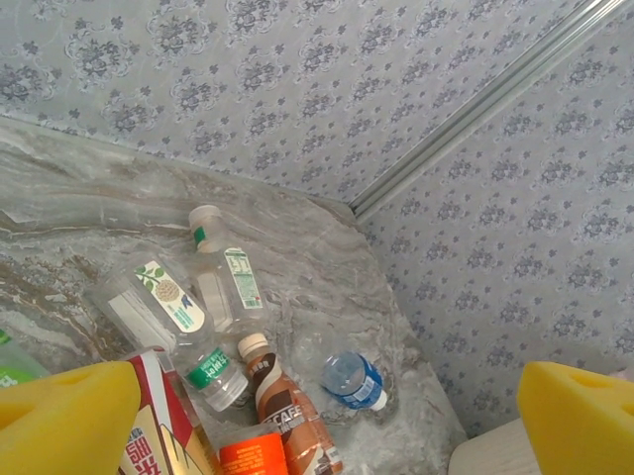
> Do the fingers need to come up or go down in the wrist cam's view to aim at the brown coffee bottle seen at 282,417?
Down
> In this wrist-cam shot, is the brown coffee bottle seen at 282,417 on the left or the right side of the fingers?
Left
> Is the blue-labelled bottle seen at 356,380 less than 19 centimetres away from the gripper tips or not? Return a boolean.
False
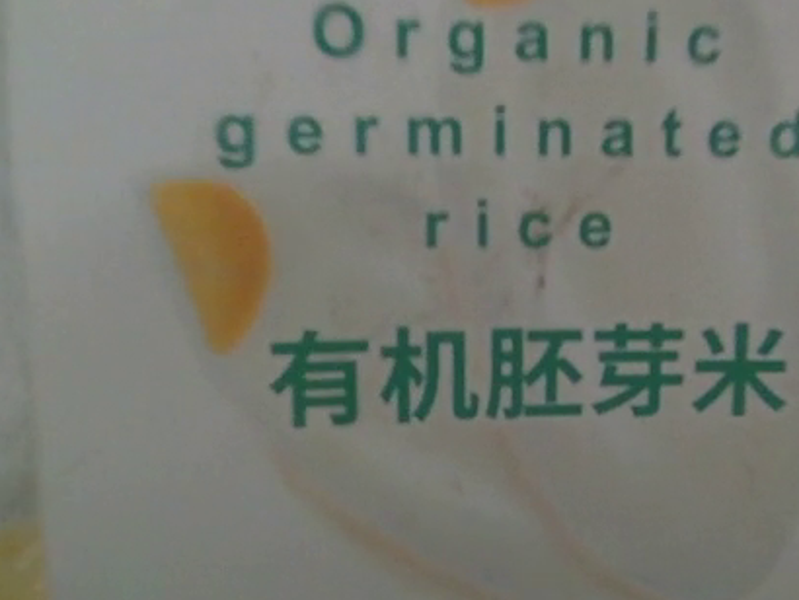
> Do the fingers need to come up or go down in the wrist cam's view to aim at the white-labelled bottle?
Up
